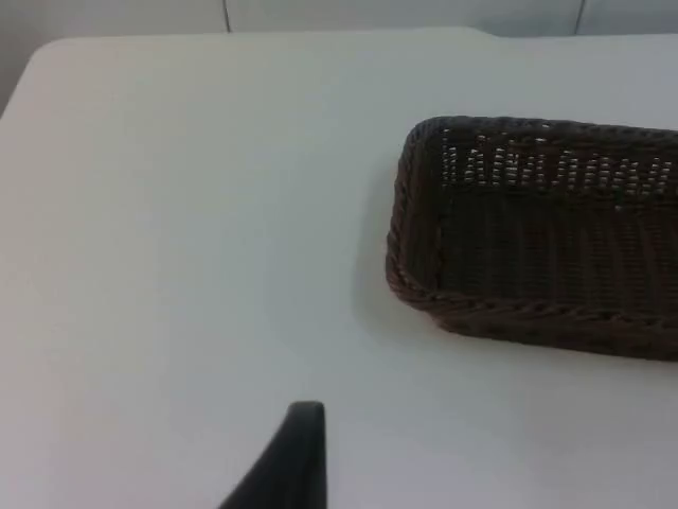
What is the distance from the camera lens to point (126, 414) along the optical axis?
16.98 inches

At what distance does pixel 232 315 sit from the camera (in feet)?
1.58

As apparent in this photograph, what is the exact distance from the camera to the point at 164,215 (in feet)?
1.81

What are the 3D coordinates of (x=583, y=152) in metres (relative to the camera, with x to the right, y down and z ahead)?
(0.192, -0.091, 0.523)

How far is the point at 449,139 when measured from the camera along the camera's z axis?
531mm

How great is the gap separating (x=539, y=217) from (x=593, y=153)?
6.5 cm

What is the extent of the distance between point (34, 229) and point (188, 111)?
0.19 metres

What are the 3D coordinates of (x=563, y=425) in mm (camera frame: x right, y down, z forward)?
(143, 103, 425)

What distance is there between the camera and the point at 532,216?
540 millimetres

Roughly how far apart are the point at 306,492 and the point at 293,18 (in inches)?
26.76

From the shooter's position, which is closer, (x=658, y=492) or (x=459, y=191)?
(x=658, y=492)

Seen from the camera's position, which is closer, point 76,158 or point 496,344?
point 496,344

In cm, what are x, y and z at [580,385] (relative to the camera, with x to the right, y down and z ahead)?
(16.1, 8.1, 44.4)

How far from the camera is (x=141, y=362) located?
1.501 feet

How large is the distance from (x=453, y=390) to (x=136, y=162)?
353 mm

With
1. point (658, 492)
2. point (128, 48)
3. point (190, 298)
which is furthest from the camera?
point (128, 48)

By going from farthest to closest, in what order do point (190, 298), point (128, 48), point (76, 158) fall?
point (128, 48) → point (76, 158) → point (190, 298)

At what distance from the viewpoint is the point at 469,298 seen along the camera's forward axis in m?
0.41

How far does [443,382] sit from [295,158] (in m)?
0.26

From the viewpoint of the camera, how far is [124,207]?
21.94 inches

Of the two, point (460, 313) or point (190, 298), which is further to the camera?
point (190, 298)

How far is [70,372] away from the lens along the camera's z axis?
452mm

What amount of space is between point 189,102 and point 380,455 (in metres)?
0.41
